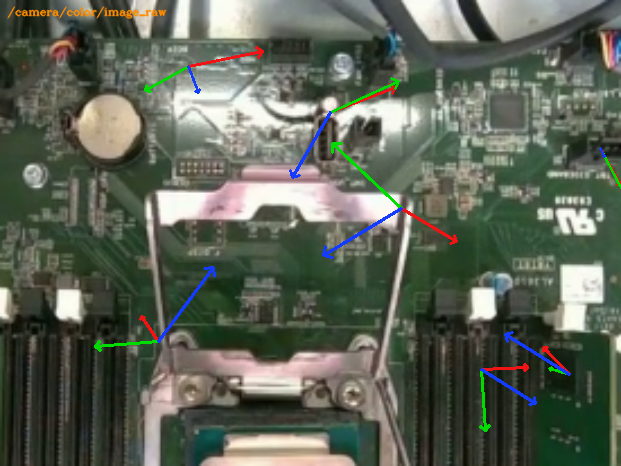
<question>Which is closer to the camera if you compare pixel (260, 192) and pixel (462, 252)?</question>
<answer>Pixel (260, 192).</answer>
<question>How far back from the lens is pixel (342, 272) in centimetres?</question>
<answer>About 18.0 cm.</answer>
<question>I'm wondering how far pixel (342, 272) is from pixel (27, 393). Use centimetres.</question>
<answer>About 10.3 cm.</answer>
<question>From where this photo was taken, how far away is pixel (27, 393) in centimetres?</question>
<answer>About 16.5 cm.</answer>
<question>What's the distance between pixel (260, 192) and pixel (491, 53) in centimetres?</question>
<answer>About 9.3 cm.</answer>
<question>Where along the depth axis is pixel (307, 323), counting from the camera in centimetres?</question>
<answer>About 17.7 cm.</answer>
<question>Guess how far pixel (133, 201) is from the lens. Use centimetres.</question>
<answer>About 17.7 cm.</answer>
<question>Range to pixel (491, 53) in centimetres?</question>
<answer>About 18.4 cm.</answer>
